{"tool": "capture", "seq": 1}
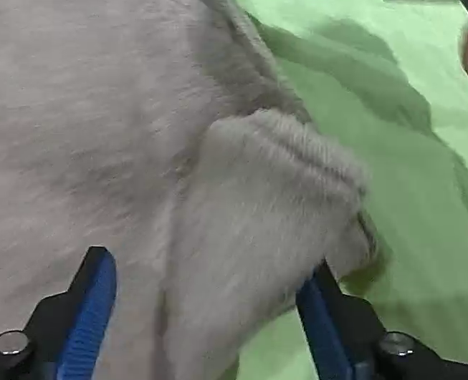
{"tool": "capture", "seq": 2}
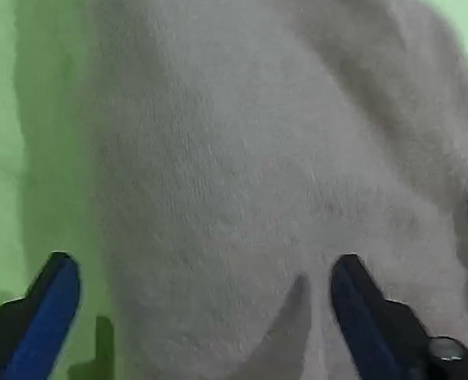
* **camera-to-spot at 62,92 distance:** 0.155 m.
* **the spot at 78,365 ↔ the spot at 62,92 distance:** 0.099 m.
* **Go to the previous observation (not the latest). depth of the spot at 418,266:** 0.184 m.
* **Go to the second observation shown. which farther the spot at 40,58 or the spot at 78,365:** The spot at 40,58.
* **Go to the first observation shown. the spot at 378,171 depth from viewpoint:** 0.193 m.
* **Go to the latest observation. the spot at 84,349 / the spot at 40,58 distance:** 0.109 m.
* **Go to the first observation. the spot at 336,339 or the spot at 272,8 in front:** The spot at 336,339.
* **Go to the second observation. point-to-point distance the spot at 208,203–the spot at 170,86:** 0.036 m.
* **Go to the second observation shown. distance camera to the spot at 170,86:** 0.127 m.
